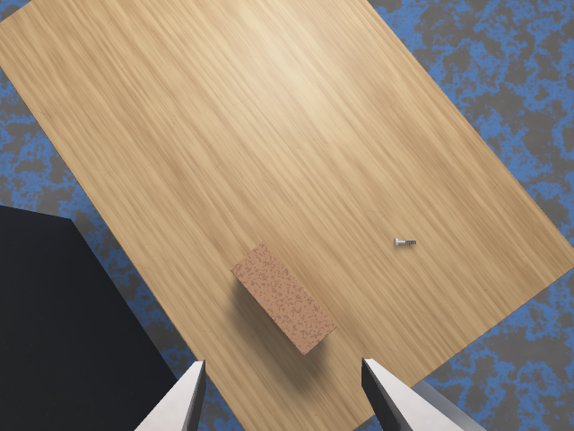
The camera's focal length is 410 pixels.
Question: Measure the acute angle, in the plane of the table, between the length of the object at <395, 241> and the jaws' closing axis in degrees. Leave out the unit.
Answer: 2

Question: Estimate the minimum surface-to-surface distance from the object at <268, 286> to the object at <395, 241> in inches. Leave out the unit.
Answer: 5.3

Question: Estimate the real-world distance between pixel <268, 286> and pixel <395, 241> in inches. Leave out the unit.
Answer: 7.9

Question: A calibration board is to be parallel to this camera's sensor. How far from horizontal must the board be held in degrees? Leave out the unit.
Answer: 6

